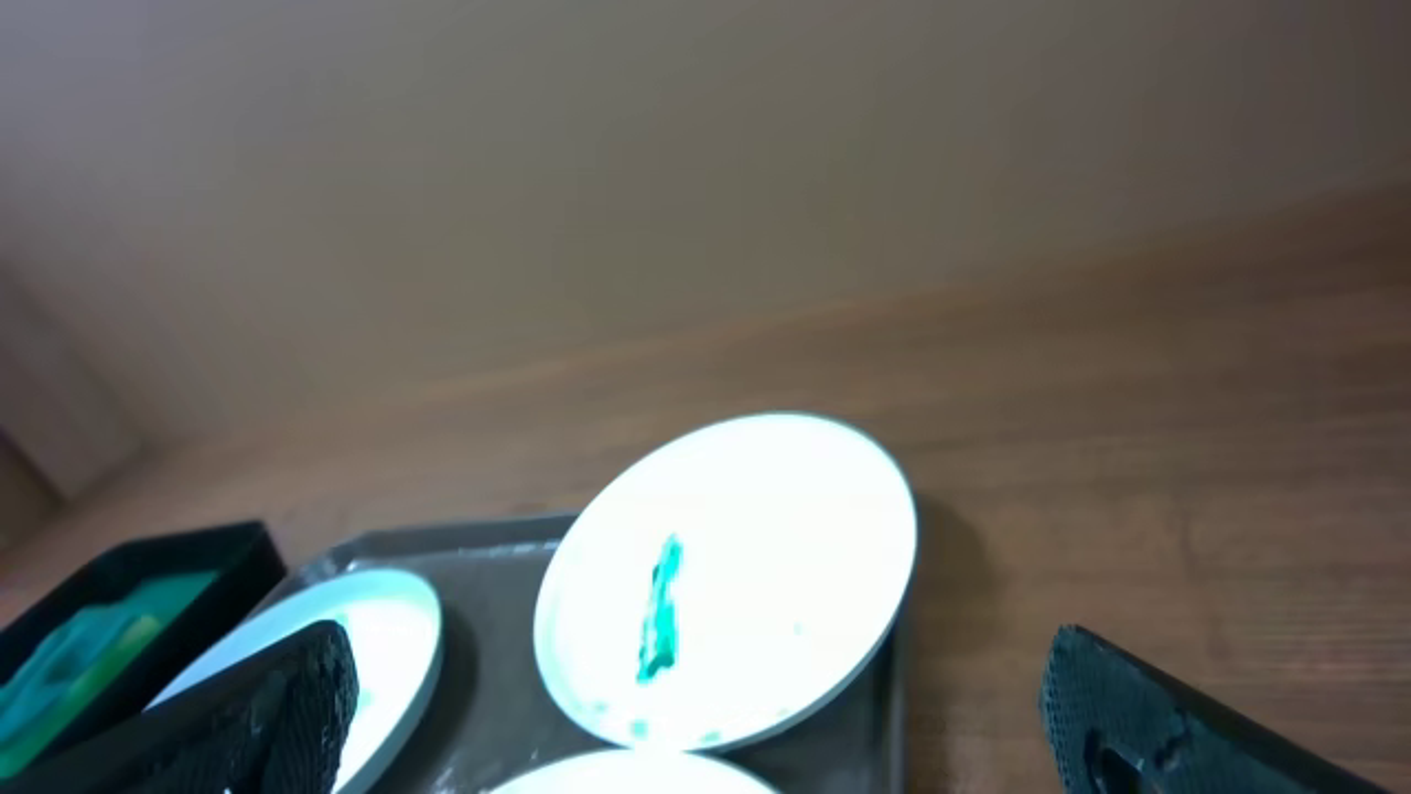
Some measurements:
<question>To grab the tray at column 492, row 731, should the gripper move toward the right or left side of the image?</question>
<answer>Left</answer>
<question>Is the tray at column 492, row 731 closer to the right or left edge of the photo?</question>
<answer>Left</answer>
